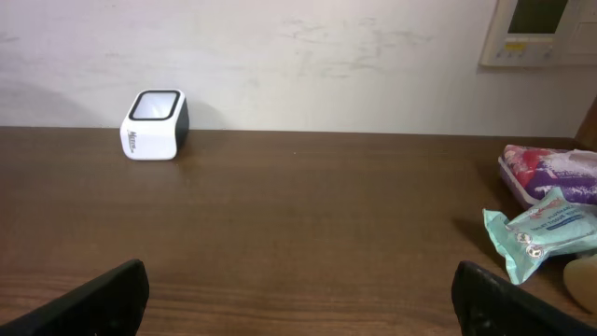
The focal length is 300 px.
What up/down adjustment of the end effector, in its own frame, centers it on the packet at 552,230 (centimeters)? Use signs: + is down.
11.3
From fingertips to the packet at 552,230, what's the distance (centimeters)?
33.6
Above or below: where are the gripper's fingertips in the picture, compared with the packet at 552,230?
below
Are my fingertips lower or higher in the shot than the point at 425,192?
lower
